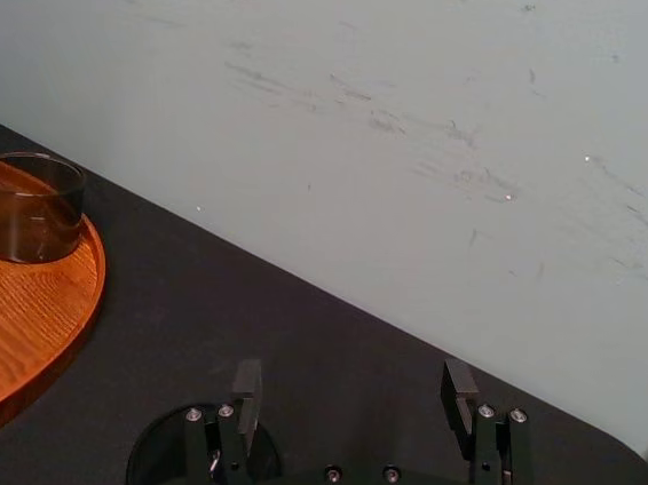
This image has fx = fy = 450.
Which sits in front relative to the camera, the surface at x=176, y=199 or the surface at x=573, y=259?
The surface at x=573, y=259.
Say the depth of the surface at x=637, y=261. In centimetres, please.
~35.6 centimeters.
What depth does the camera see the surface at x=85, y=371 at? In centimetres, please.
~27.6 centimeters.
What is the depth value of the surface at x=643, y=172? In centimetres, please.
~33.4 centimeters.
